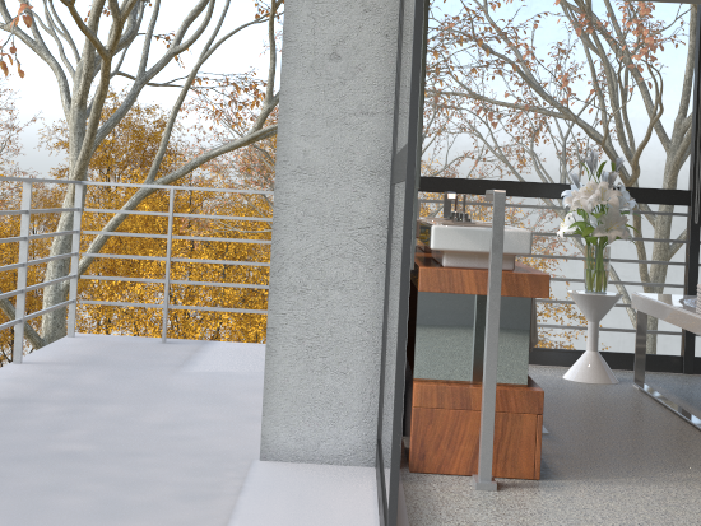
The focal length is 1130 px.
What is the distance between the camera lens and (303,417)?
4.00 m

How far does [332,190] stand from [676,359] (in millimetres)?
3548

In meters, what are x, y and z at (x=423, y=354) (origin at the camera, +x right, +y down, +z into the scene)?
(0.26, 0.32, 4.00)

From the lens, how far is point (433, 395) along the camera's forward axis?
395cm

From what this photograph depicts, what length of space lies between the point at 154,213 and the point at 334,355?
121 inches

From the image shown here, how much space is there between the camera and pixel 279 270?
3971mm

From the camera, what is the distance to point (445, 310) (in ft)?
13.1

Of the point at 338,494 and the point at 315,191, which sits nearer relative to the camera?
the point at 338,494

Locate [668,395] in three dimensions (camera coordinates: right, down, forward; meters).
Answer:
(1.64, 0.68, 5.95)

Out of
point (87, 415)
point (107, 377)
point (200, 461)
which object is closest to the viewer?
point (200, 461)

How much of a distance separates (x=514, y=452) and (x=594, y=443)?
0.79m

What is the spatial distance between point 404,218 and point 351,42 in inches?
55.3

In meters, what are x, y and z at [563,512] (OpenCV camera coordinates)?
(0.66, 0.77, 3.57)

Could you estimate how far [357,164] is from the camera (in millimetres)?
3948

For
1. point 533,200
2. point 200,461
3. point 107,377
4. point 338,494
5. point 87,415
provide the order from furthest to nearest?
point 533,200, point 107,377, point 87,415, point 200,461, point 338,494

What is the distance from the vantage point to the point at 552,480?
13.0 ft

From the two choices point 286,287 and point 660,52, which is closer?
point 286,287

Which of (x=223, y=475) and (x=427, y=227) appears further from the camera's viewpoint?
(x=427, y=227)

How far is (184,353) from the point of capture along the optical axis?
6.44m

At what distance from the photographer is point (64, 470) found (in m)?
3.72

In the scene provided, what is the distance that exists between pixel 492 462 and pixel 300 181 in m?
1.18

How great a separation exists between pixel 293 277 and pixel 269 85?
13.9 meters

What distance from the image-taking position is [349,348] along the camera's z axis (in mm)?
3985
